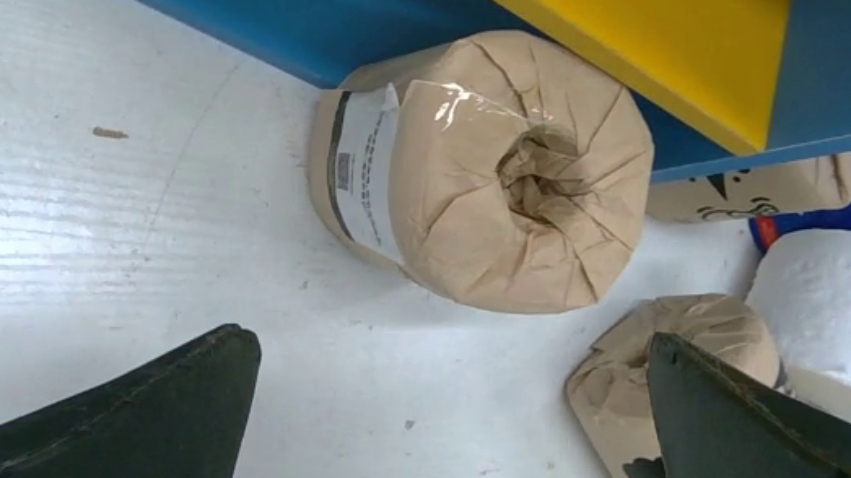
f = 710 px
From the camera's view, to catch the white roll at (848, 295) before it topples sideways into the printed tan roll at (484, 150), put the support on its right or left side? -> Left.
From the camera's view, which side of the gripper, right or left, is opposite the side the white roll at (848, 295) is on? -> Left.
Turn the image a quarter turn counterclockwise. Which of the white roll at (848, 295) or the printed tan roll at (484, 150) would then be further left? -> The printed tan roll.
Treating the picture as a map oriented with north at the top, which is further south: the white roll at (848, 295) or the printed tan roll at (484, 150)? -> The white roll.
